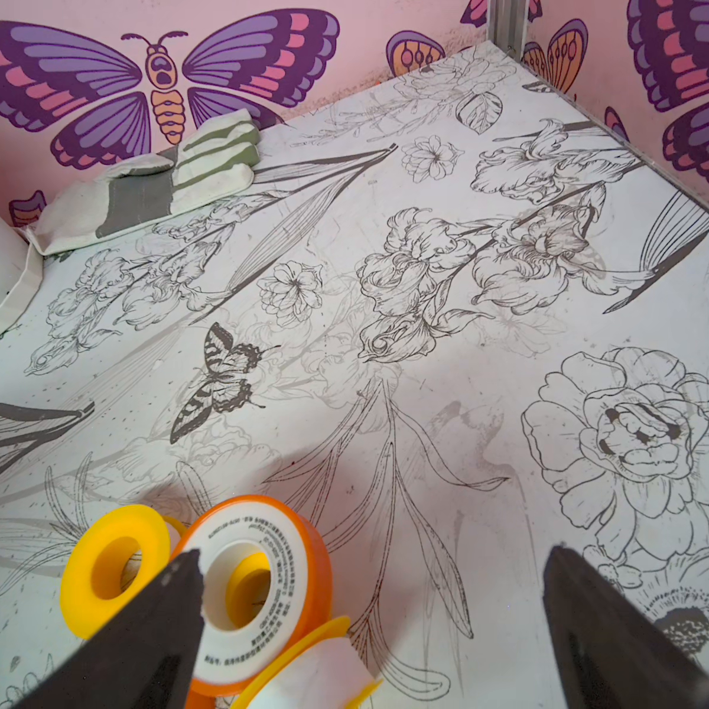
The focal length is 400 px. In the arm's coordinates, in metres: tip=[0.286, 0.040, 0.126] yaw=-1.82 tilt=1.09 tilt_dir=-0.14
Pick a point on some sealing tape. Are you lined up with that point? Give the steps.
Sealing tape: at (133, 527)
Where the gripper would land if it went straight down: (425, 613)
Gap right in the image ≈ -0.152 m
Gap up in the image ≈ 0.035 m
Image right, in the arm's axes = (cos(yaw), sin(yaw)) = (cos(-1.82), sin(-1.82)) = (-0.247, -0.969)
Image up, in the arm's axes = (-sin(yaw), cos(yaw)) = (0.969, -0.247)
Move = gap right * image right + gap up * image up = -0.152 * (-0.247, -0.969) + 0.035 * (0.969, -0.247) = (0.071, 0.139) m
Target = tip + move = (0.286, 0.040) + (0.071, 0.139) = (0.357, 0.179) m
Distance to move = sqrt(0.071^2 + 0.139^2) = 0.156 m
Lined up (within 0.02 m)? 0.156 >= 0.02, so no
